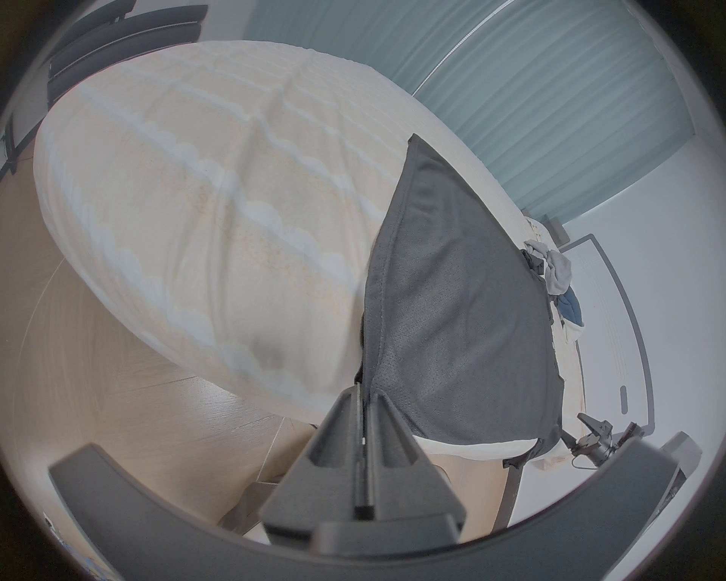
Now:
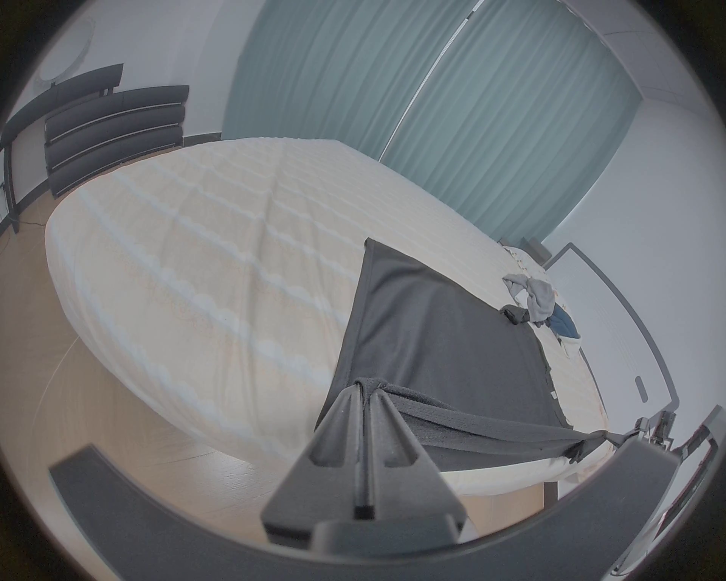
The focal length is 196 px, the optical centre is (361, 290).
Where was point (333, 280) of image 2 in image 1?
[358, 165]
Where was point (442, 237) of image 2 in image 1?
[474, 179]
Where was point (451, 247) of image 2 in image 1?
[482, 191]
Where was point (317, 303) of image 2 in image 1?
[336, 179]
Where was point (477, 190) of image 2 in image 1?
[511, 150]
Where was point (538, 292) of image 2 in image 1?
[557, 266]
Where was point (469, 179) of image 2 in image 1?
[505, 137]
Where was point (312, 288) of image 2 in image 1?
[332, 164]
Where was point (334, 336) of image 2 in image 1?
[354, 221]
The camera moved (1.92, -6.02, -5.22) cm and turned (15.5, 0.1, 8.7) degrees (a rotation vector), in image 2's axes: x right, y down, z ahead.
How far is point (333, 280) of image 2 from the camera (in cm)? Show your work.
In image 1: (358, 165)
Lens distortion: too large to triangulate
Depth by eye ≈ 26.0 cm
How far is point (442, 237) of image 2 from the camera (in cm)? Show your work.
In image 1: (474, 179)
Lens distortion: too large to triangulate
Depth by eye ≈ 62.2 cm
